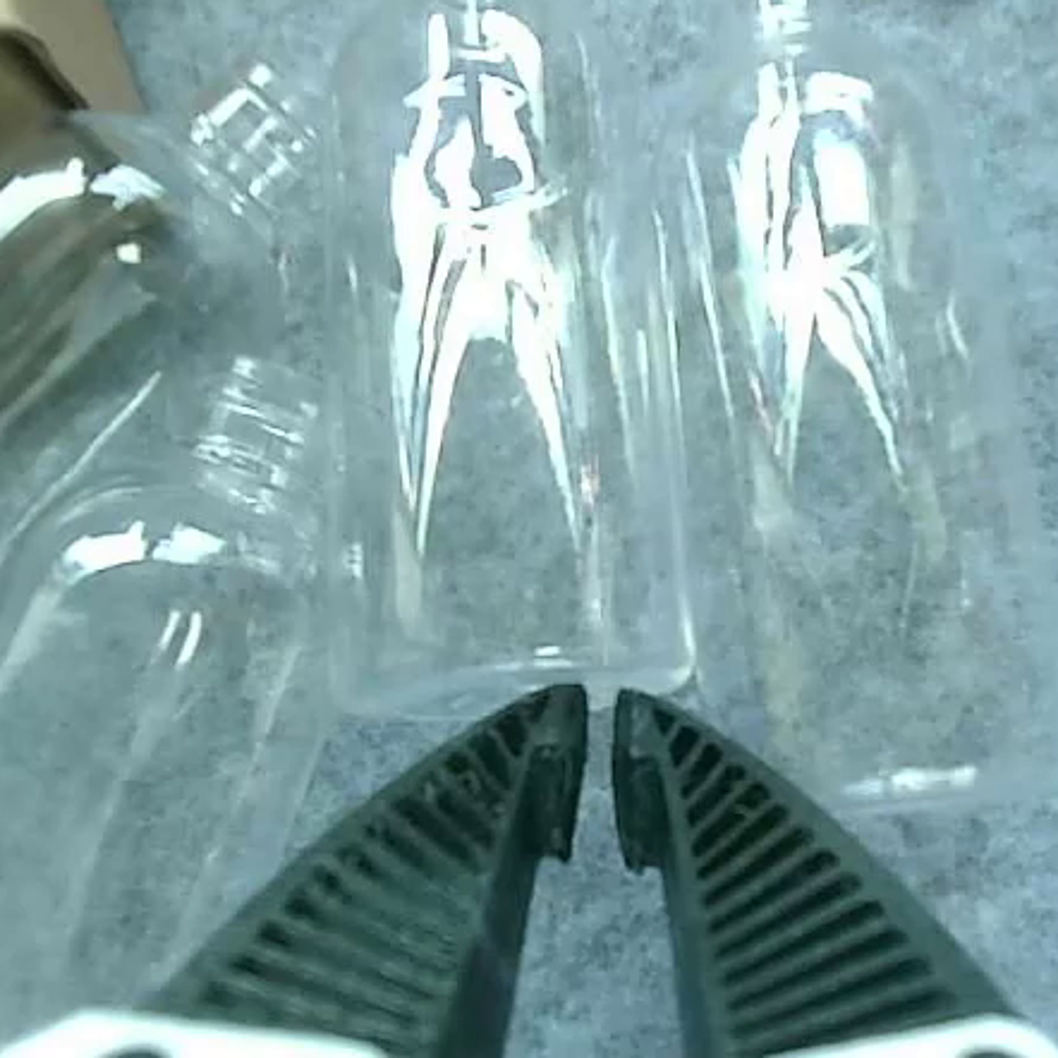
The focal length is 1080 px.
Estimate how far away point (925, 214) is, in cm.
15.9
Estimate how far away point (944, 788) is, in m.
0.14
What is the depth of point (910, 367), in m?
0.15
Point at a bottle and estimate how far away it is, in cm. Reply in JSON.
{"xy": [513, 525], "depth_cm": 15.3}
